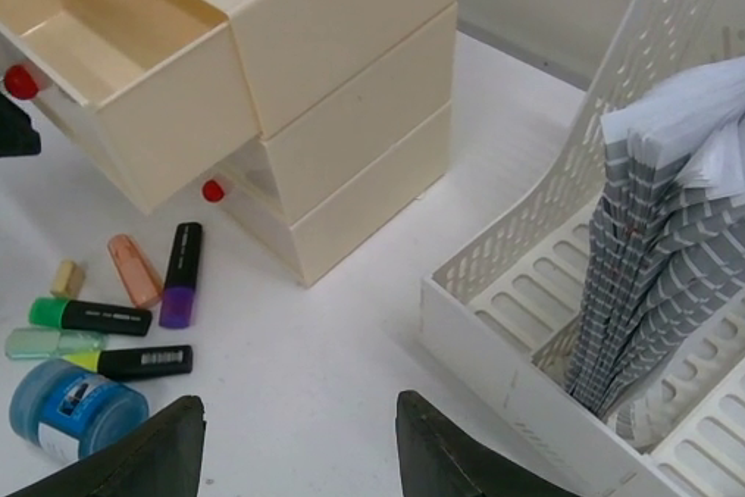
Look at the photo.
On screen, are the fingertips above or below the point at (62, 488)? above
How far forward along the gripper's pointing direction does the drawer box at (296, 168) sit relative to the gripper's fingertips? 23.7 cm
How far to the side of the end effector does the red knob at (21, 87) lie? left: 16.4 cm
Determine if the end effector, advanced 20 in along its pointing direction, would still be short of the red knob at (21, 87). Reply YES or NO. NO
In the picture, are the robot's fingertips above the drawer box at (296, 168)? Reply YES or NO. NO
